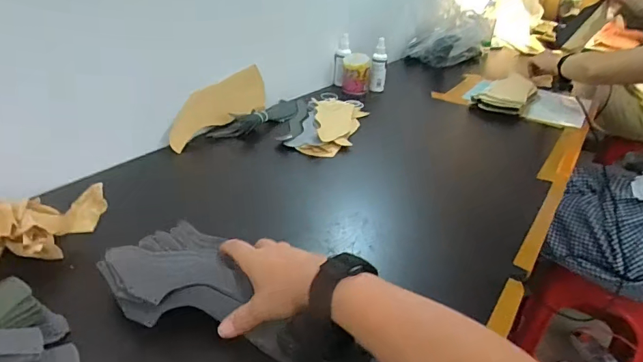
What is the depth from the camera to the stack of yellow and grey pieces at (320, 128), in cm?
90.5
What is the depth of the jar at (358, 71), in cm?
110.7
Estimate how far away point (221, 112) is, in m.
0.824
